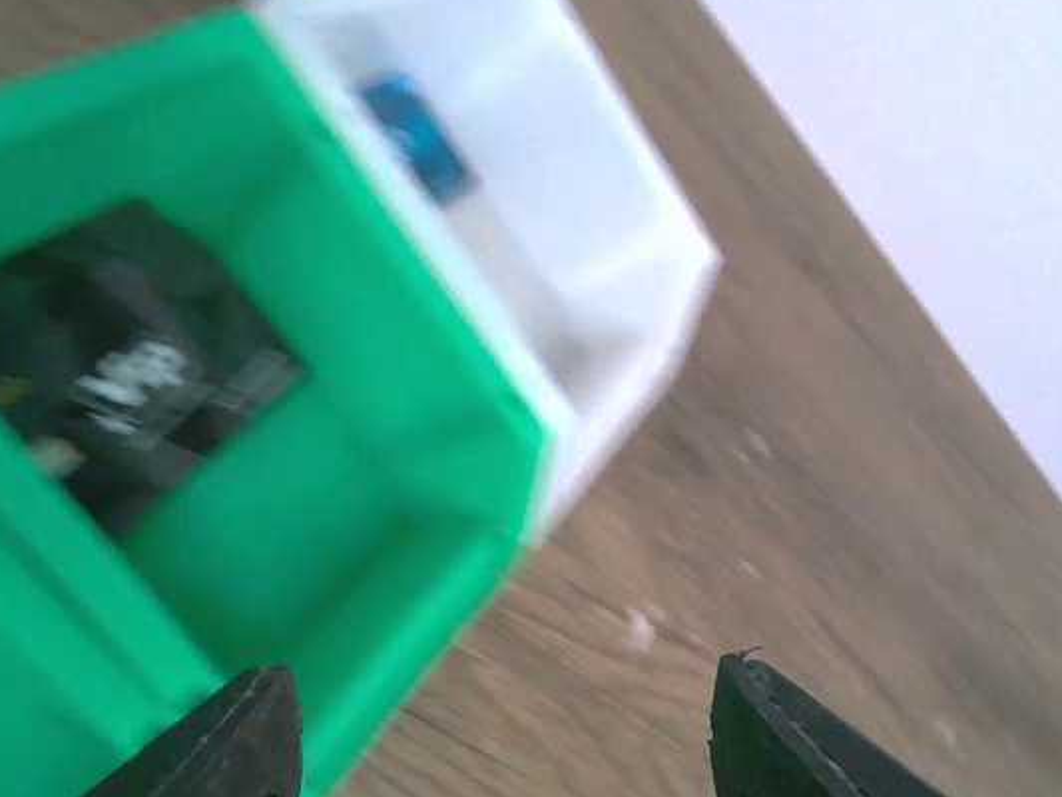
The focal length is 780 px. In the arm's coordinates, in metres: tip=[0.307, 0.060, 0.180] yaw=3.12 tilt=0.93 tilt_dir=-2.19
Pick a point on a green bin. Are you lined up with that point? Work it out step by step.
Green bin: pixel (331, 546)
Spot straight below the gripper: (158, 684)
Error right in the image ≈ 0.051 m
Error up in the image ≈ 0.044 m
Image right, in the arm's axes = (cos(yaw), sin(yaw)) = (cos(3.12), sin(3.12)) = (-1.000, 0.022)
Image up, in the arm's axes = (-sin(yaw), cos(yaw)) = (-0.022, -1.000)
Move = error right × image right + error up × image up = 0.051 × (-1.000, 0.022) + 0.044 × (-0.022, -1.000) = (-0.052, -0.043) m
Target = tip + move = (0.307, 0.060) + (-0.052, -0.043) = (0.255, 0.017) m
Distance to move = √((-0.052)² + (-0.043)²) = 0.067 m
Lined up (within 0.02 m)? 0.067 ≥ 0.02, so no
